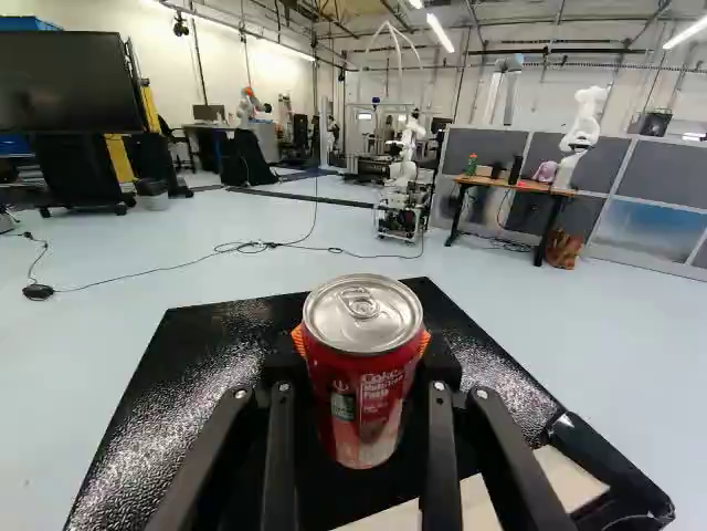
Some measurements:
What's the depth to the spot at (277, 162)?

About 747cm.

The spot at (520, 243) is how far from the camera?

About 319cm.

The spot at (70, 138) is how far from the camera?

About 272cm.

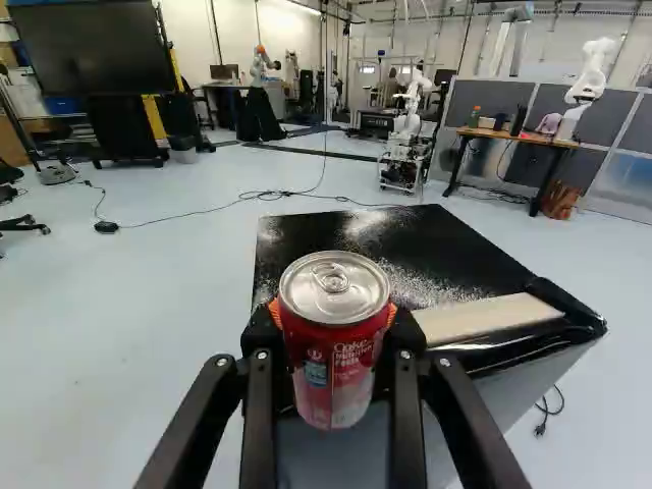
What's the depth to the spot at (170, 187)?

About 287cm.

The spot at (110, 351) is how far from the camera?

About 111cm.

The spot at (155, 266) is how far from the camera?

About 165cm.

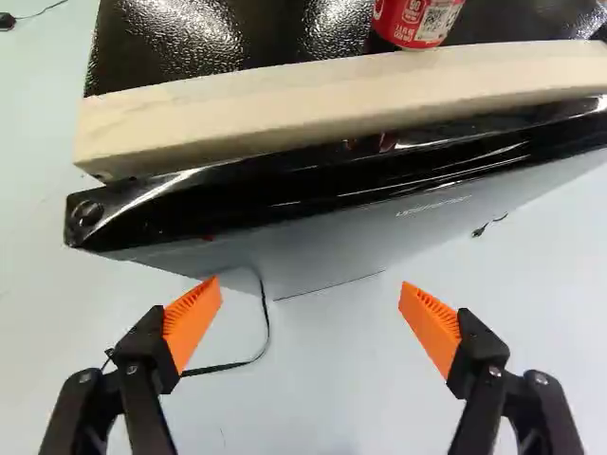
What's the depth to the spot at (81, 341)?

About 77cm.

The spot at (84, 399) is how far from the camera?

About 9cm.

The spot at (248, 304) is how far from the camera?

About 84cm.

